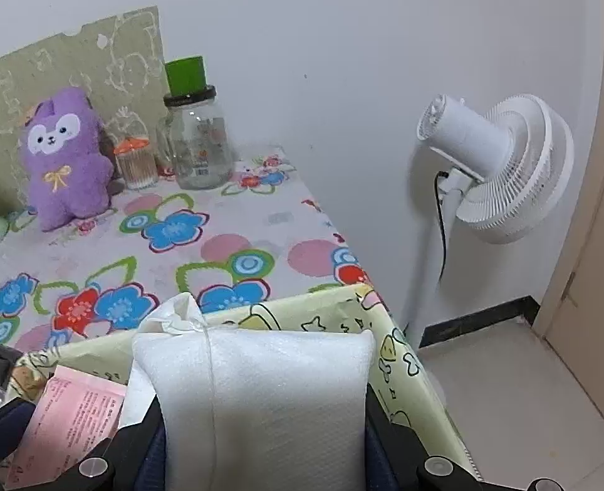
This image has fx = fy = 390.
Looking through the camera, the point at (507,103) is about 62.2 cm away.
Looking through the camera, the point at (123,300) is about 34.7 cm away.
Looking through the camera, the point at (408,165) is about 78.7 cm away.
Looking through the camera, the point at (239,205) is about 49.0 cm away.
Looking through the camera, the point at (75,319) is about 32.7 cm away.
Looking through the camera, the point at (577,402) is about 94.1 cm away.
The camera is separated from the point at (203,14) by 53.2 cm.
